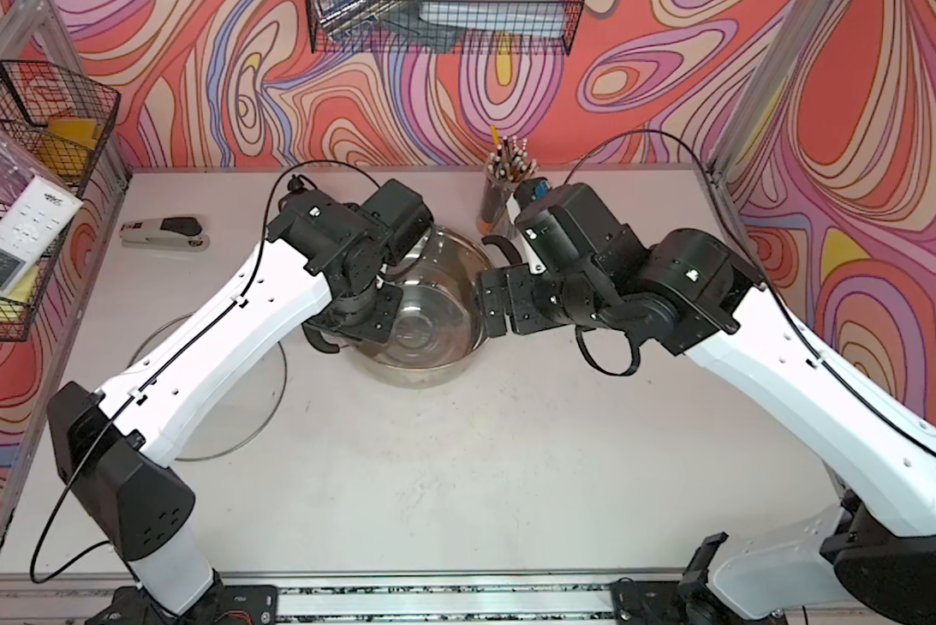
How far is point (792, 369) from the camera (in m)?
0.423
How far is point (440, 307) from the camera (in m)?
1.033
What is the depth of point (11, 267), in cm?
71.3
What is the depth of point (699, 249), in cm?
46.1
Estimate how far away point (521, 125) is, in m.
1.194
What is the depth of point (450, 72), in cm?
110.5
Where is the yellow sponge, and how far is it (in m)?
(68, 141), 0.790 m
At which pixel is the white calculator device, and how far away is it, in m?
(41, 215), 0.693 m
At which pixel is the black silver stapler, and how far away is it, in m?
(167, 232), 1.076 m
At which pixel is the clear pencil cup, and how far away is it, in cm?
(510, 162), 100.6 cm
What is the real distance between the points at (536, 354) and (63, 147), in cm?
73.3
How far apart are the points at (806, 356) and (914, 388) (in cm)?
55.4
